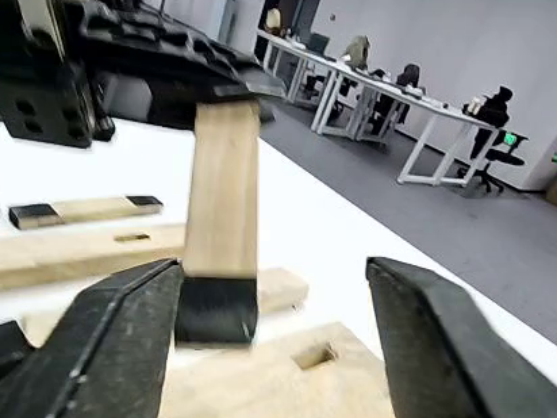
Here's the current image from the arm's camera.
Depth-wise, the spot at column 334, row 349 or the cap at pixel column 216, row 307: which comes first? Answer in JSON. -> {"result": "cap at pixel column 216, row 307"}
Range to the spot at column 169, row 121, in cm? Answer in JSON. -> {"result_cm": 20.5}
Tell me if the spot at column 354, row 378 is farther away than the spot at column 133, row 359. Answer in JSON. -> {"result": true}
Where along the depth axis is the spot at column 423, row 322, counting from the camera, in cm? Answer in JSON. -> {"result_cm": 6.8}
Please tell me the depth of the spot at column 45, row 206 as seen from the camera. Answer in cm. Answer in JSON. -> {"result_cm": 34.5}
